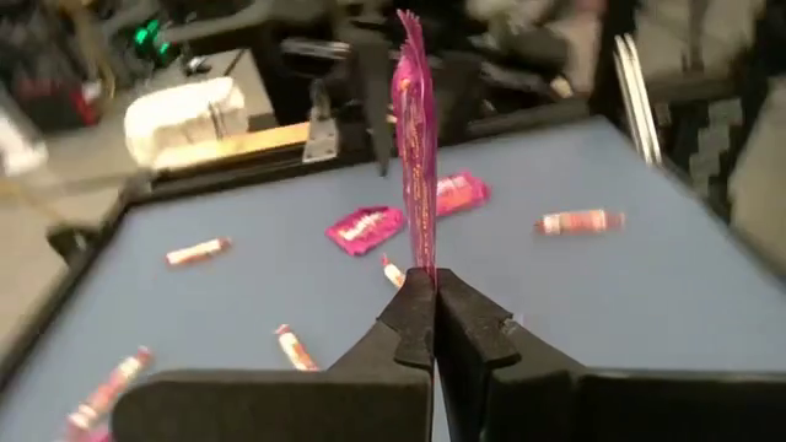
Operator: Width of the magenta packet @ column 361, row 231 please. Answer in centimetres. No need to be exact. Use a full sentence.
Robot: From the image, the width of the magenta packet @ column 361, row 231 is estimated at 8 centimeters.
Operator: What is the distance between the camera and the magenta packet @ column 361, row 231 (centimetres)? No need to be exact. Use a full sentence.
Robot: From the lens, the magenta packet @ column 361, row 231 is about 47 centimeters away.
